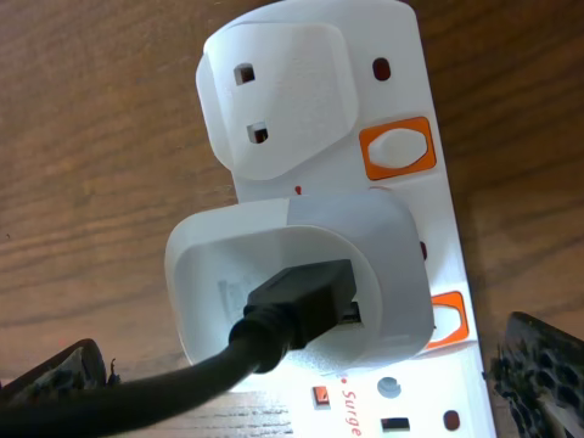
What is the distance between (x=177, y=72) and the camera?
15.5 centimetres

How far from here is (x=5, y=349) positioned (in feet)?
0.647

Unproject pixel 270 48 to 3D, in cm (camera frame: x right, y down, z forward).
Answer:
(-0.6, -5.1, 11.7)

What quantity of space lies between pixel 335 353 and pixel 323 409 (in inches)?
2.01

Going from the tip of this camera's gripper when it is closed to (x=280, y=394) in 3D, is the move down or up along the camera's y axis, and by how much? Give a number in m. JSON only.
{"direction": "down", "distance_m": 0.038}

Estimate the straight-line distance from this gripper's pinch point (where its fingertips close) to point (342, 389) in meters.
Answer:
0.045

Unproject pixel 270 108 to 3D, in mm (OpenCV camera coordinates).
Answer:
(-6, -33, 119)

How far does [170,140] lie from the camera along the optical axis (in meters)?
0.160

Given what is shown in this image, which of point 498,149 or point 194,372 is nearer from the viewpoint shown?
point 194,372

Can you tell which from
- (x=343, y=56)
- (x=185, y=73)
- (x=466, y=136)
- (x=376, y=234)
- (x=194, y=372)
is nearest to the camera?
(x=194, y=372)

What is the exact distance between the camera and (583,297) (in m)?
0.133

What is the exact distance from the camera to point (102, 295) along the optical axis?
0.178 m

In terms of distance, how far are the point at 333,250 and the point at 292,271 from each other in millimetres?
11

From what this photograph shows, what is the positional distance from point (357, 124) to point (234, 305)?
0.202 feet

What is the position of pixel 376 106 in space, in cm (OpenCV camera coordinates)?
(2.5, -3.3, 11.5)

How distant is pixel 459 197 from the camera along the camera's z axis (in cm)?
13.7

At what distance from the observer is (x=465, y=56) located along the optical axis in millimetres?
130

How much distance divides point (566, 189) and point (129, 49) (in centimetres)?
16.9

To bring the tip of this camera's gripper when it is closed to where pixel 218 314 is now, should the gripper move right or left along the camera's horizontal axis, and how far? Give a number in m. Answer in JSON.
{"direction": "left", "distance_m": 0.017}

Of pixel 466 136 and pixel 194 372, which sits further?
pixel 466 136

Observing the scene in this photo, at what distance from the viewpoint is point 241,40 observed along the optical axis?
4.70 inches

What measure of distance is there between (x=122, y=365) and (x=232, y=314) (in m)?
0.114

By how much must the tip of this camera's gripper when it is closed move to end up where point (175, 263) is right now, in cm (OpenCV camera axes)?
(-2.9, -2.3, 0.6)

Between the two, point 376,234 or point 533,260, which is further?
point 533,260

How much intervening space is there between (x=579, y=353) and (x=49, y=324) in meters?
0.207

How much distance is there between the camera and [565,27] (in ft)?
0.404

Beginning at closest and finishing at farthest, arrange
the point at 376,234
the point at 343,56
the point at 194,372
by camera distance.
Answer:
1. the point at 194,372
2. the point at 376,234
3. the point at 343,56
